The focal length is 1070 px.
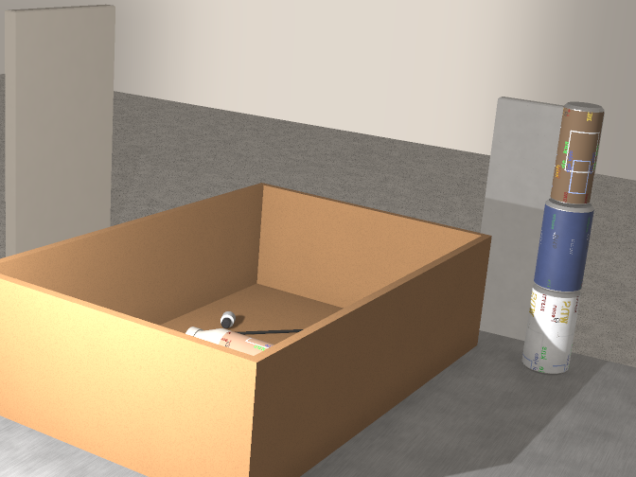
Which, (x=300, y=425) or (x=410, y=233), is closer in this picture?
(x=300, y=425)

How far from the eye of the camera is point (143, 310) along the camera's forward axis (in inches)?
59.26

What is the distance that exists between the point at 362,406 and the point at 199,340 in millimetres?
280

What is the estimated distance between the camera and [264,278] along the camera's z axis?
1744 mm

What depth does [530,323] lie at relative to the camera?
1.491 metres

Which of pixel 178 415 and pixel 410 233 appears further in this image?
pixel 410 233

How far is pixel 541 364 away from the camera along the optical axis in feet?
4.875

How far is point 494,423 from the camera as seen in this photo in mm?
1332

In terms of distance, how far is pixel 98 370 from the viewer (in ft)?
3.762

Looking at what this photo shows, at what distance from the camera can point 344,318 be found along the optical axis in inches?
46.27

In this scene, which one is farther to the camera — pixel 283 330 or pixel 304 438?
pixel 283 330

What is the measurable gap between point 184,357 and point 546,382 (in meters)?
0.599

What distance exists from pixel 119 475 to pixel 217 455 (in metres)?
0.127

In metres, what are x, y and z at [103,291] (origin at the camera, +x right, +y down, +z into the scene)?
(-0.286, 0.070, 1.421)

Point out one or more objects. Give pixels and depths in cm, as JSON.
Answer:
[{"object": "can", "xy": [550, 331], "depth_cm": 147.0}]

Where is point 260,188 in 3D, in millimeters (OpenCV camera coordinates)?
(-91, -79, 1701)

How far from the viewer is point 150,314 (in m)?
1.520

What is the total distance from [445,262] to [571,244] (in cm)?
17.8
